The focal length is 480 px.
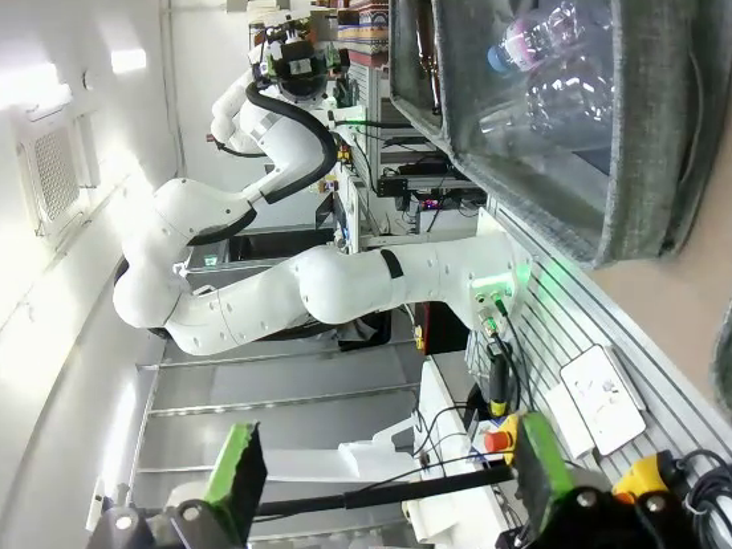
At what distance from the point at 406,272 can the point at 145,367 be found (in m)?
3.281

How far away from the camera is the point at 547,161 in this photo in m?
0.448

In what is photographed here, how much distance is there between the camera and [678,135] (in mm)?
235

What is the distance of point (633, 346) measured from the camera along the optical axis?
1.751ft

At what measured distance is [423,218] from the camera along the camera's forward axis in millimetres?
2474

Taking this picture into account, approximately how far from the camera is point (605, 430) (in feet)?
1.750

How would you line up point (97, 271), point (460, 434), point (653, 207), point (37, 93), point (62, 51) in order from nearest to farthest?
1. point (653, 207)
2. point (460, 434)
3. point (37, 93)
4. point (62, 51)
5. point (97, 271)

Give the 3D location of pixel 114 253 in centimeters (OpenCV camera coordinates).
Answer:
(-186.5, -16.3, 320.0)

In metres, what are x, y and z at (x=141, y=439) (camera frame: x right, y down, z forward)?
(-1.639, 1.181, 3.047)

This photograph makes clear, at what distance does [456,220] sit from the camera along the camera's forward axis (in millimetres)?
2482

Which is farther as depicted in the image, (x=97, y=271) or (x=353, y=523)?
(x=97, y=271)

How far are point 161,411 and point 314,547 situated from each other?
5.342ft

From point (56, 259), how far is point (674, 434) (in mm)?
2909

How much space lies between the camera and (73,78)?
256.7 cm

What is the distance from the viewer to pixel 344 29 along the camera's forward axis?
7.321ft

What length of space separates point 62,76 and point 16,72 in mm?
552

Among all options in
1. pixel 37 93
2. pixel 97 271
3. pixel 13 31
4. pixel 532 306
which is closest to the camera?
pixel 532 306

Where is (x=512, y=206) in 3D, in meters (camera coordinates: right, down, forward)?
(0.128, -0.060, 0.401)

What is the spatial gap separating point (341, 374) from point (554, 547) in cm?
373.2

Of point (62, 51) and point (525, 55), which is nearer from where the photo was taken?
point (525, 55)

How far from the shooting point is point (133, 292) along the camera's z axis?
2.438 ft

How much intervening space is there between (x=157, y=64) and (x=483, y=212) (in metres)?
4.430

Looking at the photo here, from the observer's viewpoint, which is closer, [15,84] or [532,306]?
[532,306]
